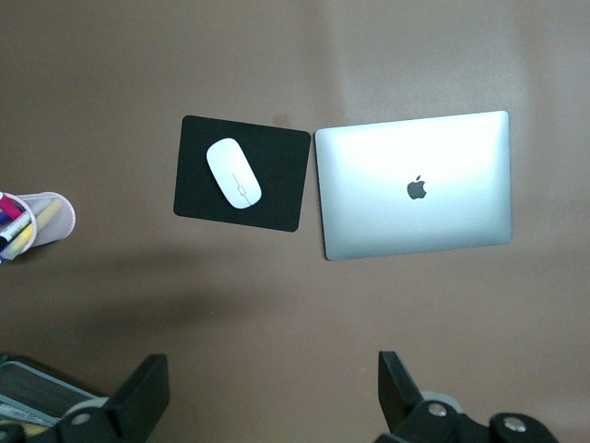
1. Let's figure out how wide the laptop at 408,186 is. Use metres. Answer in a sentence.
For the laptop at 408,186, the width is 0.208 m.
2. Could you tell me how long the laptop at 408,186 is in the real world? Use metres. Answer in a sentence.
At its longest, the laptop at 408,186 measures roughly 0.301 m.
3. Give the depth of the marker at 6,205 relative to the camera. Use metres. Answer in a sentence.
From the viewpoint of this photo, the marker at 6,205 is 0.492 m away.
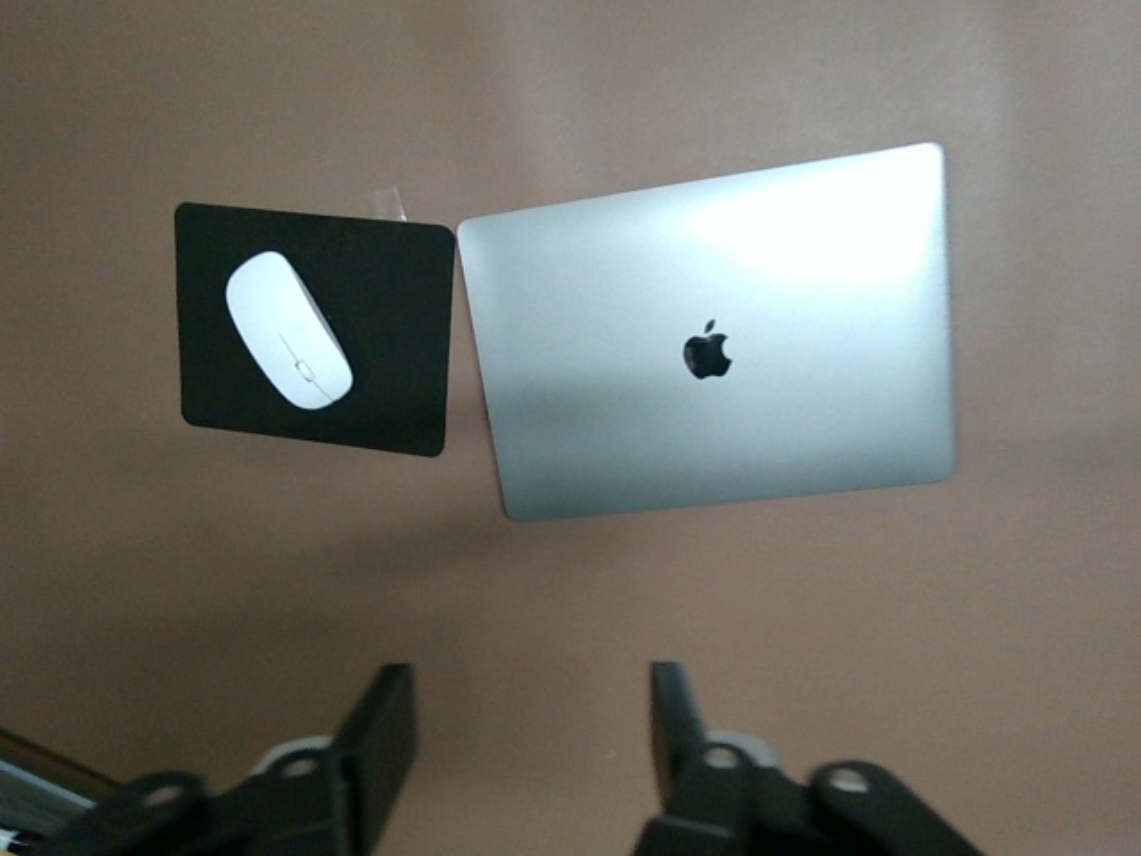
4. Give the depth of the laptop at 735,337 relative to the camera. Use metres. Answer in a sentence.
From the viewpoint of this photo, the laptop at 735,337 is 0.448 m away.
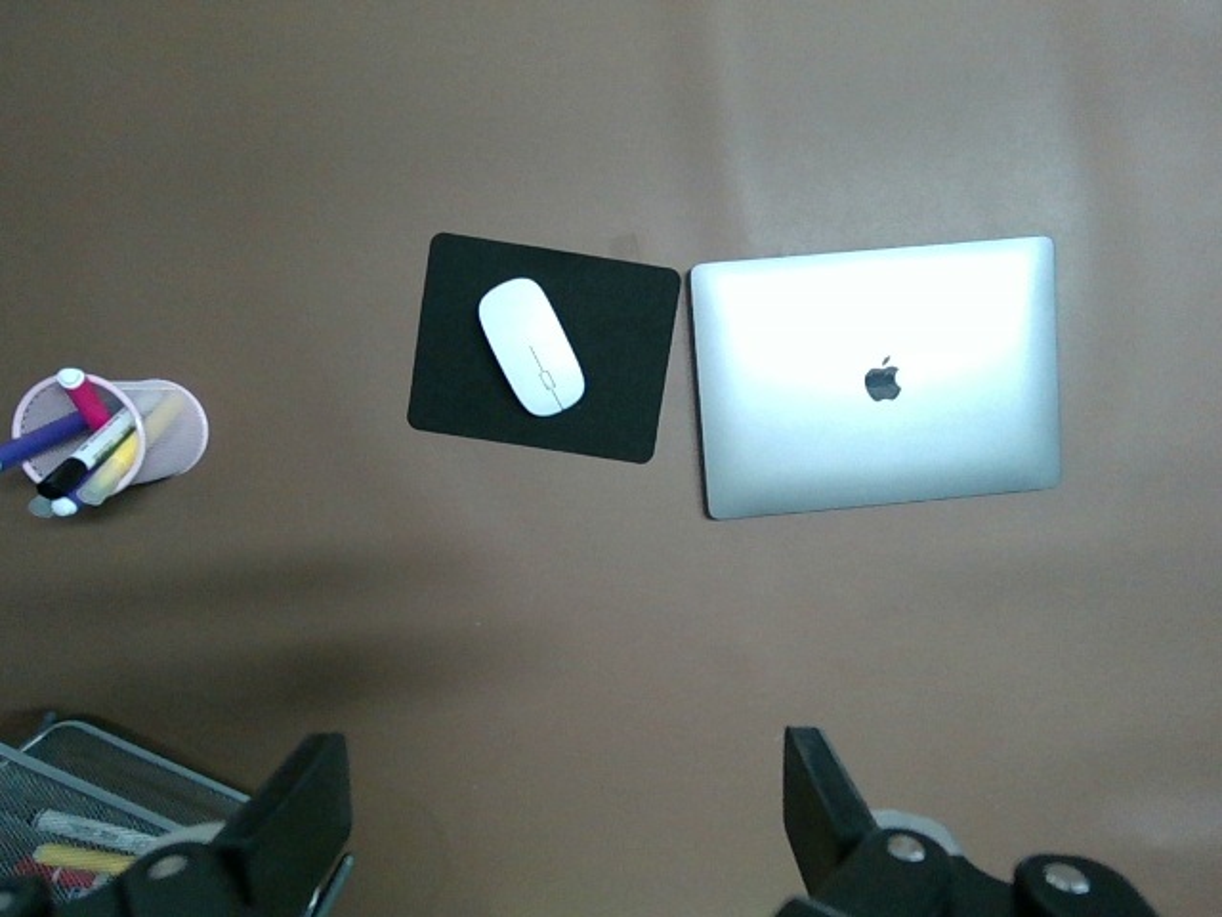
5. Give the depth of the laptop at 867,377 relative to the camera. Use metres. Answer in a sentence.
From the viewpoint of this photo, the laptop at 867,377 is 0.611 m away.
